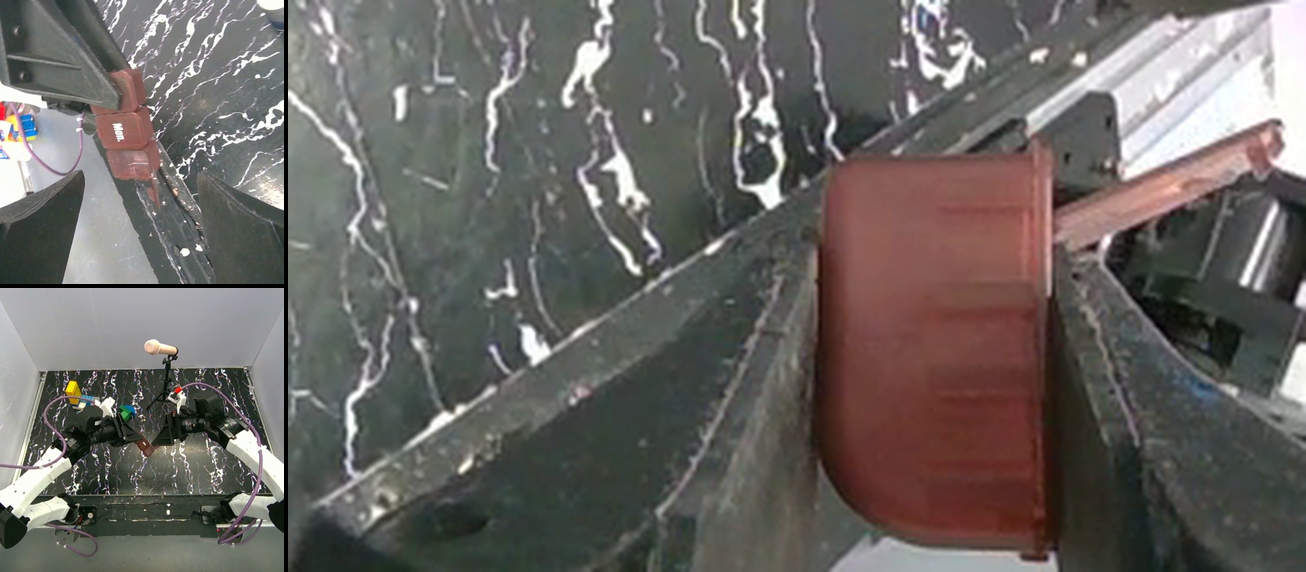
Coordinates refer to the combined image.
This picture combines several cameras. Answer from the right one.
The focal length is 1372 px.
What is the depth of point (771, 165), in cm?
47.6
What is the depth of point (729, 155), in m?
0.46
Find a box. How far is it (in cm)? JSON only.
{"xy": [941, 364], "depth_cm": 12.8}
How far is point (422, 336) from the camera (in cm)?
36.8
